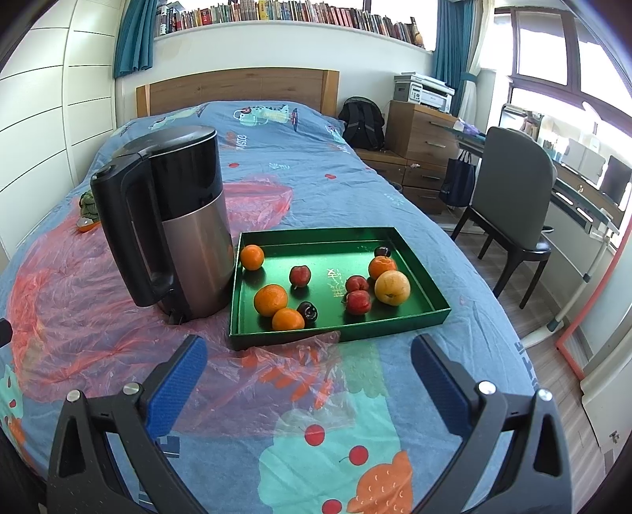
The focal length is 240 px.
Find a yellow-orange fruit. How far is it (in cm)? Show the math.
Position in the image: (392, 287)
Edges: (392, 270), (392, 306)
Size in the image = 306 - 270 = 36 px
True size ≈ 5.1 cm
Distance from the camera = focal length × true size / size in the image = 240 × 5.1 / 36 = 34.0 cm
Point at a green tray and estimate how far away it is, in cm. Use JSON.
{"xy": [411, 316], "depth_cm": 29.2}
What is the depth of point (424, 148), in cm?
147.3
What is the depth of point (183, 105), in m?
1.344
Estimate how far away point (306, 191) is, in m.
0.654
